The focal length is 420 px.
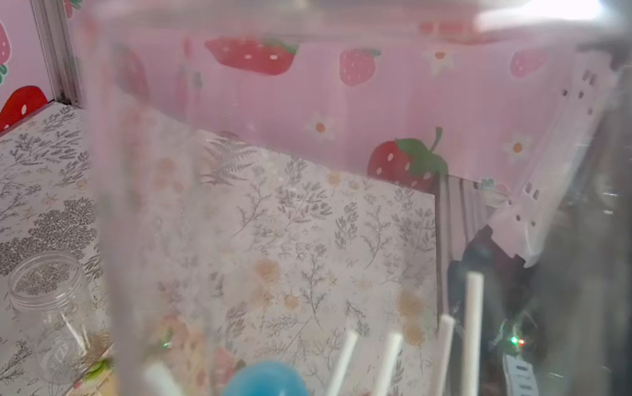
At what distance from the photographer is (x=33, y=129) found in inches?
29.71

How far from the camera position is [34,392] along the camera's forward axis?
0.45 metres

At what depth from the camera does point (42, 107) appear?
2.625 ft

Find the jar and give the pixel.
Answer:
[366, 158]

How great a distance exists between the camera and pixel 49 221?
2.005ft

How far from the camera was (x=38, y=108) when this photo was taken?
31.35 inches

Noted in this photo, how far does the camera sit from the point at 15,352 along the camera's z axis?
1.561 ft
